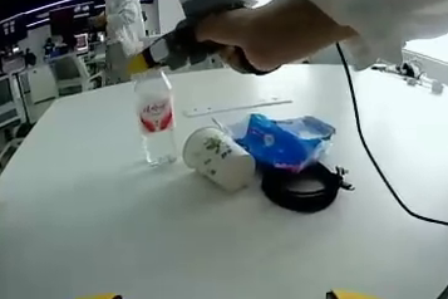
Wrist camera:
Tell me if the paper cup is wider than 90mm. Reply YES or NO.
NO
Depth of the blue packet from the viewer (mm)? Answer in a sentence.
The distance between the lens and the blue packet is 370mm.
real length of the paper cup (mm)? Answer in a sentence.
The object referred to as the paper cup is roughly 100mm long.
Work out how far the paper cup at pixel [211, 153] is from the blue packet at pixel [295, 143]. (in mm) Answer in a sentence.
Going straight from the paper cup at pixel [211, 153] to the blue packet at pixel [295, 143] covers 125mm.
